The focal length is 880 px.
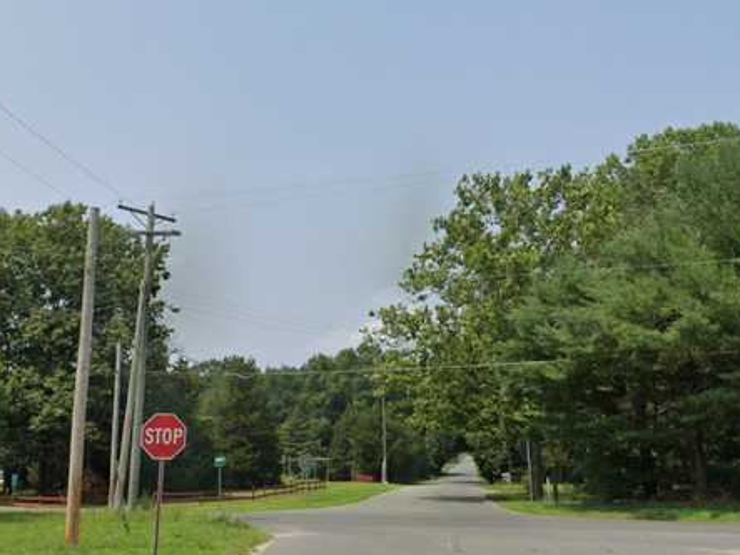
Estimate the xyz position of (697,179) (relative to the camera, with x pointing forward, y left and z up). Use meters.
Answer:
(34.77, -13.35, 3.99)

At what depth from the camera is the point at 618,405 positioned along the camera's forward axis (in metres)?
36.0

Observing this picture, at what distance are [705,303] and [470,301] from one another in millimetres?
15655

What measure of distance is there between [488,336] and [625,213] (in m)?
10.9

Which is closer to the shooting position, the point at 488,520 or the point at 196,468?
the point at 488,520

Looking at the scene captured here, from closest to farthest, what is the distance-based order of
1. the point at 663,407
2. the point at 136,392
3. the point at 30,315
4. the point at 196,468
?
the point at 136,392 < the point at 663,407 < the point at 30,315 < the point at 196,468

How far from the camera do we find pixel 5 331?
180 feet

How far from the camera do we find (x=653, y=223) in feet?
111

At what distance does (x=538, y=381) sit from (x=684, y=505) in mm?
7348

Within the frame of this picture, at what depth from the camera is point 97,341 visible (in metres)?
54.2

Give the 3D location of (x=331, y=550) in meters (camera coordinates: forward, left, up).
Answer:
(19.35, 0.81, -5.95)

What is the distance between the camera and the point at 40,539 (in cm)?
1943

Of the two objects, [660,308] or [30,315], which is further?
[30,315]

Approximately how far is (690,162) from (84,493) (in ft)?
134

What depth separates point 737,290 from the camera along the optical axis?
2931cm

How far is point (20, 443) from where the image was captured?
2104 inches

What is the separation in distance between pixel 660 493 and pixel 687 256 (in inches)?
445

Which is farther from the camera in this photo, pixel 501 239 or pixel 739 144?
pixel 501 239

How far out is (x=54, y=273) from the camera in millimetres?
54677

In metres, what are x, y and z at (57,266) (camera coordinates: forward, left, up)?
(54.56, 18.55, 0.66)

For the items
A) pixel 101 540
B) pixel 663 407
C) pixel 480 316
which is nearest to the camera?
pixel 101 540

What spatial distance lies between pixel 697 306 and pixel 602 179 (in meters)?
17.7

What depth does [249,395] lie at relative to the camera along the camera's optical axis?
266 feet
